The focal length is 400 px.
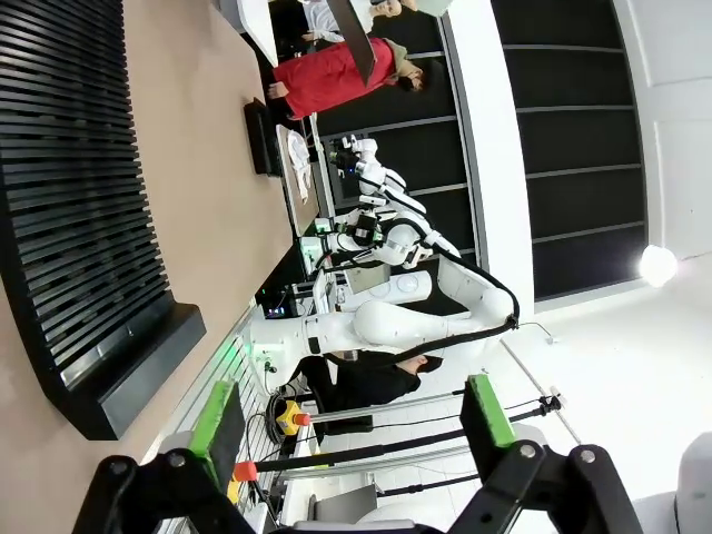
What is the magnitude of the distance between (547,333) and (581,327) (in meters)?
0.502

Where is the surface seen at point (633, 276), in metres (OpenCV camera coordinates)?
(4.355, 0.054, 5.277)

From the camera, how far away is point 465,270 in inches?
45.21

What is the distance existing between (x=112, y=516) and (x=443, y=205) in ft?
17.303

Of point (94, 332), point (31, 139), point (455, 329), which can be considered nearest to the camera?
point (31, 139)

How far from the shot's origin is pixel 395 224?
120.8 cm

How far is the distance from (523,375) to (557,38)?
13.915ft

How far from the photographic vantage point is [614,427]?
9.309 feet

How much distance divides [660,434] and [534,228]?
3200 millimetres

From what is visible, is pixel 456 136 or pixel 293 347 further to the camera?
pixel 456 136

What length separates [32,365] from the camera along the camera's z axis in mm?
182

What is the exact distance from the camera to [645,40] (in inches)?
144.69

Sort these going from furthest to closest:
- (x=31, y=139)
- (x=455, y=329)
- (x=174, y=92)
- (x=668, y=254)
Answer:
(x=668, y=254) > (x=455, y=329) > (x=174, y=92) > (x=31, y=139)

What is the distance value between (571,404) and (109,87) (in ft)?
13.328

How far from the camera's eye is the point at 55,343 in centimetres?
18.8

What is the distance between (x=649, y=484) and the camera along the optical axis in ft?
7.018

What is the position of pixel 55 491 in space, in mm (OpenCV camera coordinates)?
(-182, 132, 168)

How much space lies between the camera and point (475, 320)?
40.97 inches

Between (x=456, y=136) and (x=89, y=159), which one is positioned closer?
(x=89, y=159)

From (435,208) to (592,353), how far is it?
2.680 metres

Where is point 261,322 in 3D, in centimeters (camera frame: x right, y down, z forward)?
(-26.2, 13.7, 110.1)

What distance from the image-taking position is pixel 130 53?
34.0cm

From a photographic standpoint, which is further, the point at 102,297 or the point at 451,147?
the point at 451,147
